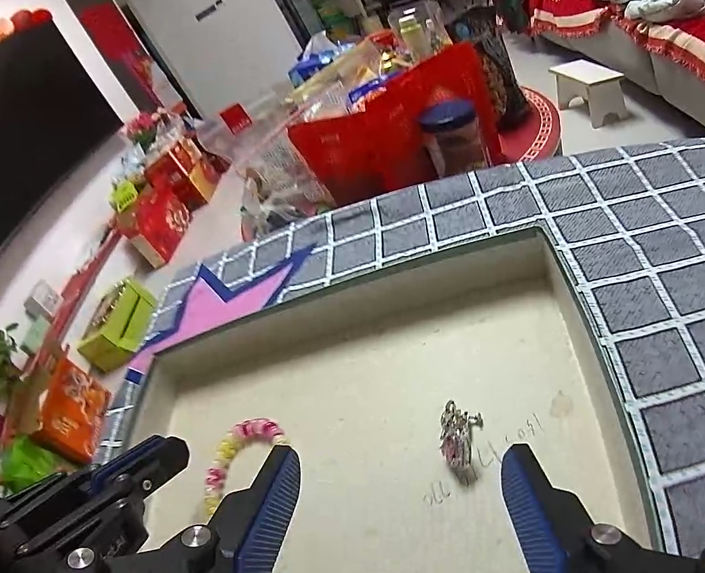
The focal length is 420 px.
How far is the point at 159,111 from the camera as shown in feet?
9.22

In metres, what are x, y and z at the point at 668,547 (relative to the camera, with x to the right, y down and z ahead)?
(0.121, 0.097, 0.102)

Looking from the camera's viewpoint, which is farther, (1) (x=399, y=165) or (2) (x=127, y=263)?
(2) (x=127, y=263)

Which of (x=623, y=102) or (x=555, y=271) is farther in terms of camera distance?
(x=623, y=102)

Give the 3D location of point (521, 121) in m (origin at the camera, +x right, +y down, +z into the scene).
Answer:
(0.336, -0.355, 0.770)

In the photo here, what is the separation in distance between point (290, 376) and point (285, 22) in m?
4.74

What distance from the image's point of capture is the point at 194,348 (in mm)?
286

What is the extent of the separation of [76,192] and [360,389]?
2.62m

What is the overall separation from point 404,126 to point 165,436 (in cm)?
53.9

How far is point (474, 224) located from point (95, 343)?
173.4cm

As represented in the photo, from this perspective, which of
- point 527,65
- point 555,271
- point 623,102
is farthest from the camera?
point 527,65

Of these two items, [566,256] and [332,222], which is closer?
[566,256]

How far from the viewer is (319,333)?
10.31 inches

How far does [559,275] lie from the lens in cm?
18.9

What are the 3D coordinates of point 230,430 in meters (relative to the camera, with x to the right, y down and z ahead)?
(-0.081, 0.089, 0.250)

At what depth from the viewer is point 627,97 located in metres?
1.31

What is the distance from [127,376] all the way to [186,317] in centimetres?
8.6

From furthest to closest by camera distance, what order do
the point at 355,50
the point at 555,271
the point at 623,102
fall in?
the point at 623,102 > the point at 355,50 > the point at 555,271

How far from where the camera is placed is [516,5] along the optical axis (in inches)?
73.24

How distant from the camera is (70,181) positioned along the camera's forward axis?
6.772 feet

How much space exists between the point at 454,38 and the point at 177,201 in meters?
2.02

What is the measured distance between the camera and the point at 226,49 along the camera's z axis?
3.91 m

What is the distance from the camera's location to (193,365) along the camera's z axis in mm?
292
